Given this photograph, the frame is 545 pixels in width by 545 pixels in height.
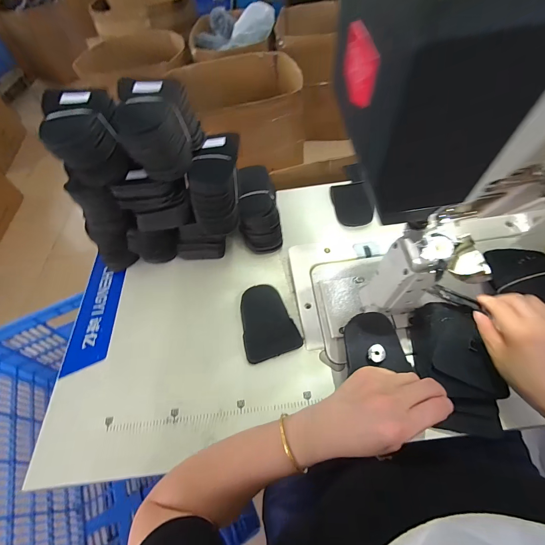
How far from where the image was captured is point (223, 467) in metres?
0.312

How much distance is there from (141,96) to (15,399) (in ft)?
2.762

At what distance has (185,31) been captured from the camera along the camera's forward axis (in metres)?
2.052

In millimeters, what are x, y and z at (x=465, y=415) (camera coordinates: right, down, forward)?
(256, 190, 390)

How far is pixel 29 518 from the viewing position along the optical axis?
662 millimetres

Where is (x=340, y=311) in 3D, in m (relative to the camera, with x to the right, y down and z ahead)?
(0.111, 0.065, 0.483)

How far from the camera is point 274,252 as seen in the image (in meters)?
0.593

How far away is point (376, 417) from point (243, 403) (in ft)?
0.747

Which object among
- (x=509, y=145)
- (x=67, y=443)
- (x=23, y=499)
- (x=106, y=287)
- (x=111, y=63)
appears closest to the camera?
(x=509, y=145)

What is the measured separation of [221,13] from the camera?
186.9cm

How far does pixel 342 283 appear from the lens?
0.503 m

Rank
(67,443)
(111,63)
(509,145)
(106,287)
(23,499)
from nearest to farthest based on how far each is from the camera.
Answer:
(509,145), (67,443), (106,287), (23,499), (111,63)

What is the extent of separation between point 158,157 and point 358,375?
1.298ft

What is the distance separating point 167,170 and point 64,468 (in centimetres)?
44.0

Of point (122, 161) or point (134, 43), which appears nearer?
point (122, 161)

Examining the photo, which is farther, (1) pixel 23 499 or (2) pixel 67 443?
(1) pixel 23 499

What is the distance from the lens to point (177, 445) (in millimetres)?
410

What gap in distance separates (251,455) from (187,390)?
0.181m

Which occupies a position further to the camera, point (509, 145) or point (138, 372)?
point (138, 372)

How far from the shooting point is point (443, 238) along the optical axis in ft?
1.129

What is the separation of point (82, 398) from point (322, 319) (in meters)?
0.394

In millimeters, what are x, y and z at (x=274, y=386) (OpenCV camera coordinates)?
(3, 173, 446)

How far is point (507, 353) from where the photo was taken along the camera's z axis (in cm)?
33.5
